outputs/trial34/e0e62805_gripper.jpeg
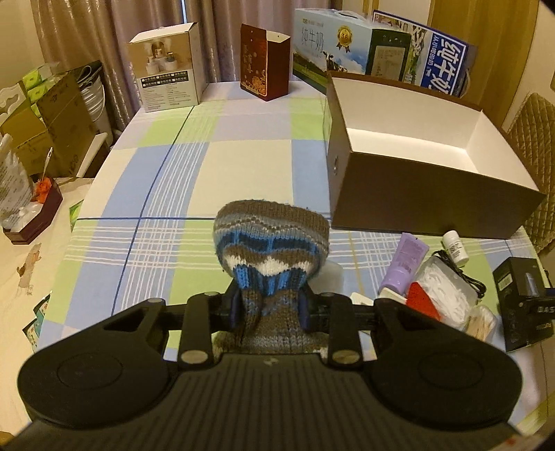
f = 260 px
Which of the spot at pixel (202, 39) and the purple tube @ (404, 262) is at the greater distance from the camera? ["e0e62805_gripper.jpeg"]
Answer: The spot at pixel (202, 39) is the farther one.
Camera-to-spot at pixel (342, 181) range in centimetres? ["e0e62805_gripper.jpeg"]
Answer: About 26.4 centimeters.
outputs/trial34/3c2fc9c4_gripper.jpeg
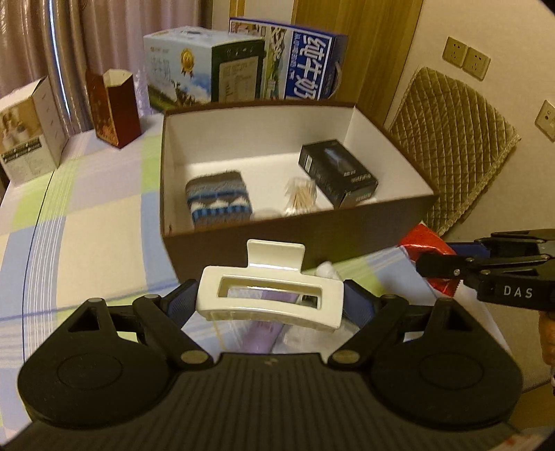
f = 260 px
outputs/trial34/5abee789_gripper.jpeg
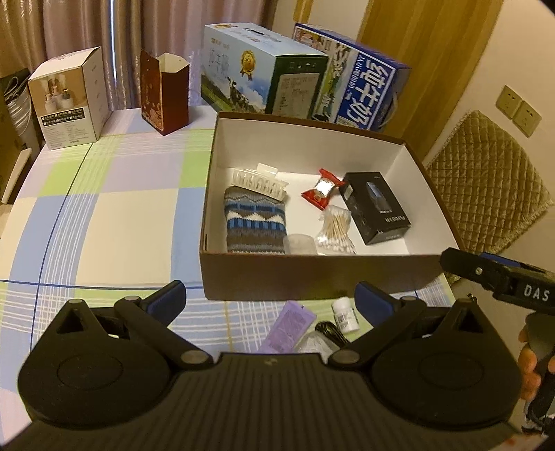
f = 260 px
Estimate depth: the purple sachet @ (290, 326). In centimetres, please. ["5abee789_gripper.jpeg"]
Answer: Estimated at 29.2 centimeters.
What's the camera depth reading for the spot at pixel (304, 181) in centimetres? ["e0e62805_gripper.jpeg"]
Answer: Its depth is about 37.8 centimeters.
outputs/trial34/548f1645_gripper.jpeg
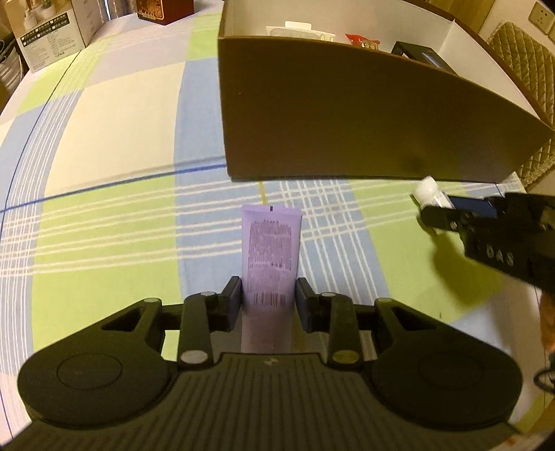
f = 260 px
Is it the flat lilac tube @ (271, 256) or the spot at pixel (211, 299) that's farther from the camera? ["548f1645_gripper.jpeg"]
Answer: the flat lilac tube @ (271, 256)
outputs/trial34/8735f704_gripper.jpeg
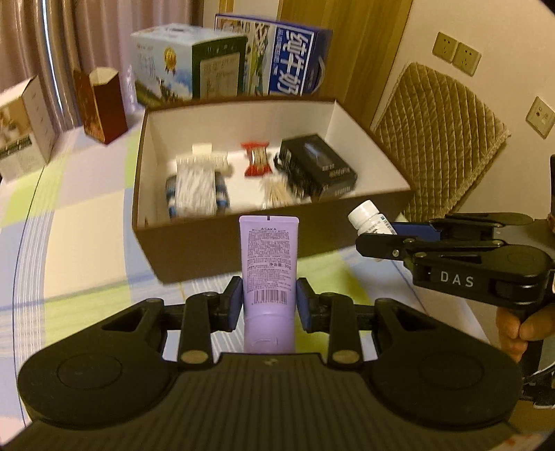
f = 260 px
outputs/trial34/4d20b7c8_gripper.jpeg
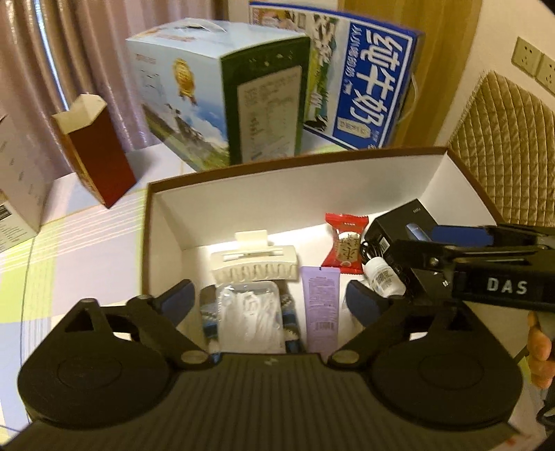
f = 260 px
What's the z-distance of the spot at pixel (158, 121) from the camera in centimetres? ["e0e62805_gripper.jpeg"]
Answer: That's 49.0 centimeters.
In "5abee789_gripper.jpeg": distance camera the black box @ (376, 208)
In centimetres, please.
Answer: About 39.5 centimeters from the camera.
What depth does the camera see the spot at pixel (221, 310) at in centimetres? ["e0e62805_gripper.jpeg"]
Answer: About 9.7 centimeters.
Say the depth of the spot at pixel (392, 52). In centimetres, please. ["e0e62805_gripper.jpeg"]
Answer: Looks like 39.3 centimeters.
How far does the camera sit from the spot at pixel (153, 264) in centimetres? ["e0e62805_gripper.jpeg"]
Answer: Its depth is about 29.3 centimeters.
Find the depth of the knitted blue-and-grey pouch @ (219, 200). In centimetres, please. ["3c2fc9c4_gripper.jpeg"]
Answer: 35.8 centimeters.
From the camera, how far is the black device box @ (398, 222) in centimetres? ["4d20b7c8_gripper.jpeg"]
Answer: 27.5 centimeters.
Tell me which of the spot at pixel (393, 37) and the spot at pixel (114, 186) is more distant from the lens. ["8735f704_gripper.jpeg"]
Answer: The spot at pixel (393, 37) is more distant.
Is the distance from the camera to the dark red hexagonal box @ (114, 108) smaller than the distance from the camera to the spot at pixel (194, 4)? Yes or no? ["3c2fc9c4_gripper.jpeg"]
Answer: yes
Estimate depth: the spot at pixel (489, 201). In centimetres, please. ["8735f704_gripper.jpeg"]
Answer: The spot at pixel (489, 201) sits about 60.4 centimeters away.
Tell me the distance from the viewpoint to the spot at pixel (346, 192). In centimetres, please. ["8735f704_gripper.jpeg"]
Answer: Roughly 43.2 centimeters from the viewpoint.
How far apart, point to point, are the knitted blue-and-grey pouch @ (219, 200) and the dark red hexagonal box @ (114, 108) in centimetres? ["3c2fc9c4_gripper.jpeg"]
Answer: 29.0 centimeters or so.
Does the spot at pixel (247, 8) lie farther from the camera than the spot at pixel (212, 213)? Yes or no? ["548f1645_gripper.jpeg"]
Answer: yes
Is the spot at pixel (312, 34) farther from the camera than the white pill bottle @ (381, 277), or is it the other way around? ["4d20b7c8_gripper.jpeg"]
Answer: The spot at pixel (312, 34) sits farther back.
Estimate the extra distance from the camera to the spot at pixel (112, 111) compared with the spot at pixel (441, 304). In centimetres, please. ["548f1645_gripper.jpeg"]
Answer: 5.7 centimeters farther.
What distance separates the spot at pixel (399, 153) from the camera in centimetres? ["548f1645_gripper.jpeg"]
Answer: I'd estimate 18.1 centimeters.
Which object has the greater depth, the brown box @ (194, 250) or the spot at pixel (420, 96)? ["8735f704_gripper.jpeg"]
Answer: The spot at pixel (420, 96) sits farther back.
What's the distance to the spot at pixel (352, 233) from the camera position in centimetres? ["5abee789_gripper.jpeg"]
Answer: Around 41.2 centimeters.
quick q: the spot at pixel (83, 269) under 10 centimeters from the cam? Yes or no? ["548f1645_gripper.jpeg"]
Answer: no
